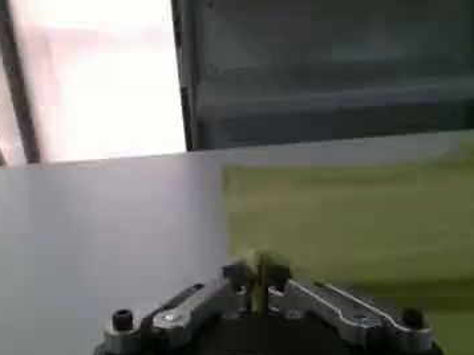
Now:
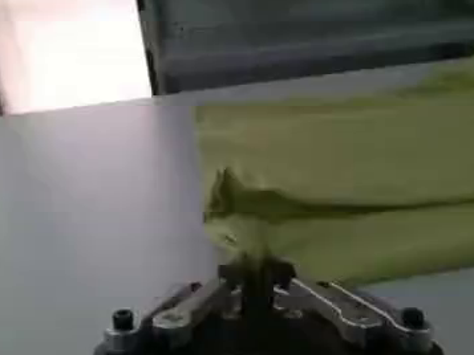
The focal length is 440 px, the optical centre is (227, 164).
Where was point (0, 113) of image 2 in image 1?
[33, 140]
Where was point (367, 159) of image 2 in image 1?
[410, 247]
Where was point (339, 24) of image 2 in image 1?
[372, 72]
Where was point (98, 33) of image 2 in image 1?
[133, 69]
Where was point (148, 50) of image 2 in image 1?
[183, 89]
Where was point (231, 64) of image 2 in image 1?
[263, 109]
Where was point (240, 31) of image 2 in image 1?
[273, 75]
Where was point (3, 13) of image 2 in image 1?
[44, 46]
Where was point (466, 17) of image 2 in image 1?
out of view
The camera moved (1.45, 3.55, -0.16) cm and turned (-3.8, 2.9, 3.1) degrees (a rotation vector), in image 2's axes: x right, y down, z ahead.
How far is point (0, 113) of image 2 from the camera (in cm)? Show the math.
In image 1: (33, 140)
Lens distortion: small
Without the rotation = (33, 140) rotated by (3.8, -2.9, -3.1) degrees = (3, 121)
Disparity in y = 121 - 113 = 8 px, too small to triangulate
Depth by eye ~ 168.8 cm
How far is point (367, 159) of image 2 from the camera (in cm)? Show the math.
In image 1: (410, 247)
Lens distortion: small
Without the rotation = (410, 247) rotated by (3.8, -2.9, -3.1) degrees = (386, 207)
Disparity in y = 207 - 159 = 48 px
Pixels from centre = 207 - 164 = 43 px
Depth = (focal length * move down - pixels from centre * move ahead) / disparity = (440 * 3.55 - 43 * (-0.16)) / 48 = (1562 - (-6.88)) / 48 = 1568.88 / 48 = 32.7 cm
